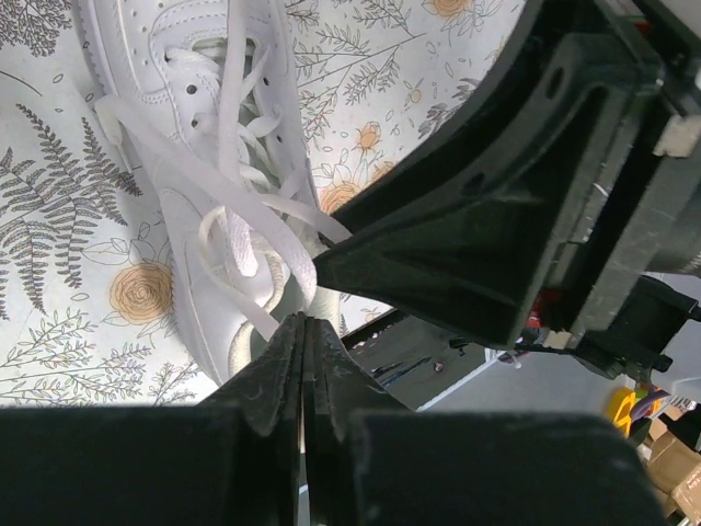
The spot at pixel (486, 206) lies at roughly 5.8 inches from the camera.
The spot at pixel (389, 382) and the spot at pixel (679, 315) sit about 9.4 inches from each other.
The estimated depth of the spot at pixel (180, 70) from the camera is 7.2 inches.
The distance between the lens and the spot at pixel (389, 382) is 17.6 inches.
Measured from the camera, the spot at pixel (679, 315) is 14.8 inches away.
